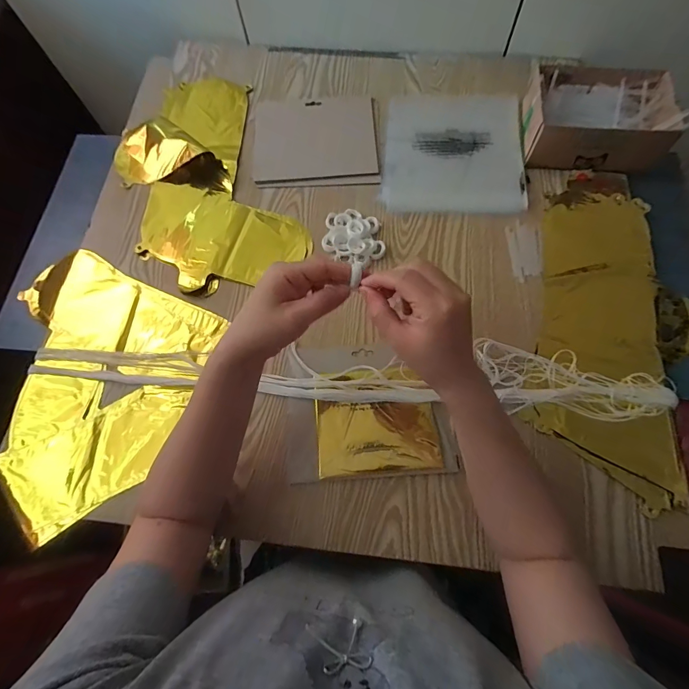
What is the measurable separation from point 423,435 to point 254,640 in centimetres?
26.0

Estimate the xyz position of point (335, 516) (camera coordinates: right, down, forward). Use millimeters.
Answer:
(-10, 193, 417)

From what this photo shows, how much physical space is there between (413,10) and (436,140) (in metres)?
0.23

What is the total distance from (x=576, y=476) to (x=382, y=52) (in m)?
0.76

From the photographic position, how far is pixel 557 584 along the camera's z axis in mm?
295

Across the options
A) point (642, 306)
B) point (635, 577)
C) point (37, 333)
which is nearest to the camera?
point (635, 577)

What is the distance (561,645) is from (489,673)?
0.06 m

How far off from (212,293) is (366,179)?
11.39 inches

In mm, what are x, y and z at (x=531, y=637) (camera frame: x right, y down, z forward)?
(143, 225, 283)

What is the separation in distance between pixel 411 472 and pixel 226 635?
24.3 centimetres

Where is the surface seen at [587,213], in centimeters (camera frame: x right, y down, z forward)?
(35.3, -19.0, 54.3)

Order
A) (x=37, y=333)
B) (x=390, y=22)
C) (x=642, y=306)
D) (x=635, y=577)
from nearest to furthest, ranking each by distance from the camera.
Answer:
1. (x=635, y=577)
2. (x=642, y=306)
3. (x=37, y=333)
4. (x=390, y=22)

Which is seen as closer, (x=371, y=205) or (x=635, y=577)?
(x=635, y=577)

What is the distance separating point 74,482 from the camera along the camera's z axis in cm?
44.3

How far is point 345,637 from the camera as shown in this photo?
26.0cm

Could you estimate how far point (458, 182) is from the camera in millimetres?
567

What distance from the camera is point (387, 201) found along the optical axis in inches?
22.13

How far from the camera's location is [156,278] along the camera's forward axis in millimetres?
533

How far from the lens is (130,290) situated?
0.53 meters

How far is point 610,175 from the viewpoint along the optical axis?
1.822 ft

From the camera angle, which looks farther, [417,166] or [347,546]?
[417,166]

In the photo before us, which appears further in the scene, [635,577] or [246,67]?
[246,67]

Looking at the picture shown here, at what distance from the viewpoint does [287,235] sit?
1.793ft
